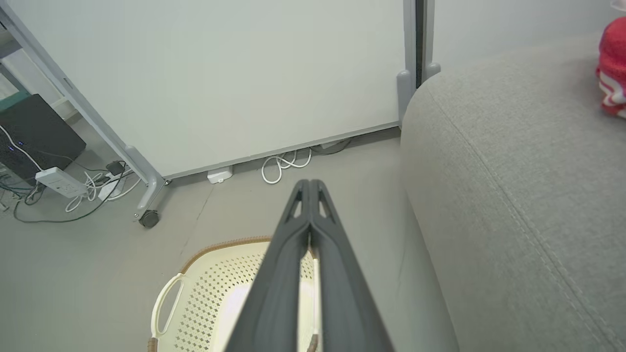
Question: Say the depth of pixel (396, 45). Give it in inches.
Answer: 24.7 inches.

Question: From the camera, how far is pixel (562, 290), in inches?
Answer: 6.0 inches.

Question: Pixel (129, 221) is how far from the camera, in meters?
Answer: 0.918 meters.

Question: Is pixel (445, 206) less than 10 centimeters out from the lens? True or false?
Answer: False.

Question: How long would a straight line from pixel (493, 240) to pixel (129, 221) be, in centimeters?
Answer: 113.3 centimeters.

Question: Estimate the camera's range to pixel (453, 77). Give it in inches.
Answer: 14.6 inches.

